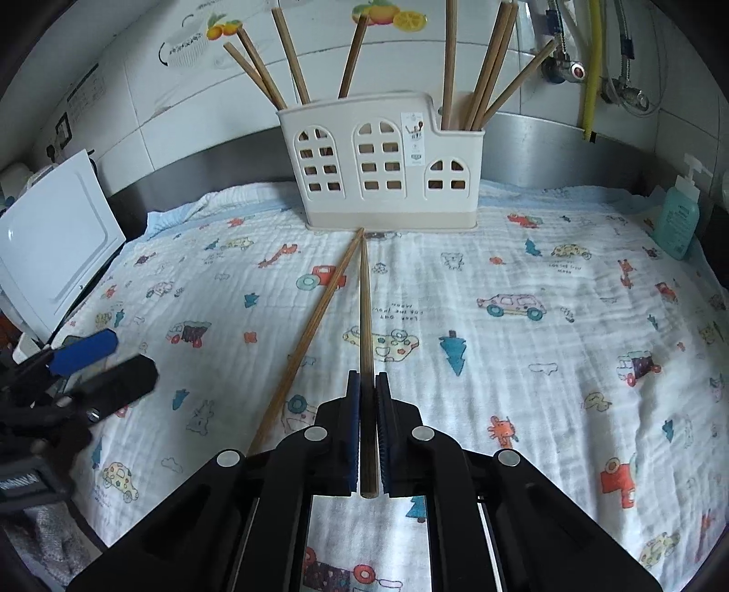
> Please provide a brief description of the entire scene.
A black gripper is positioned over a surface covered by a pale cloth printed with cars, trees and animals, with one thin wooden stick between its jaws and another lying beside it. Behind them stands a white basket containing more sticks, in front of a metal strip and a white tiled wall. A pump bottle is visible on the right, and a white panel is visible on the left.
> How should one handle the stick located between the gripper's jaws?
It should be held gently but securely, as it is thin and could slip or snap.
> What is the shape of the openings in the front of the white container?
Arched, divided into small sections
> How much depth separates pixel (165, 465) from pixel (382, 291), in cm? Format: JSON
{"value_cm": 8.8}
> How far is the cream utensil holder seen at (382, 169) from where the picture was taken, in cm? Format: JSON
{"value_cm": 23.7}
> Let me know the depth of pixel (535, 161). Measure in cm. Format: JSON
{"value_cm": 32.0}
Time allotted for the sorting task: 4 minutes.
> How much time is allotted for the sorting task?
4 minutes
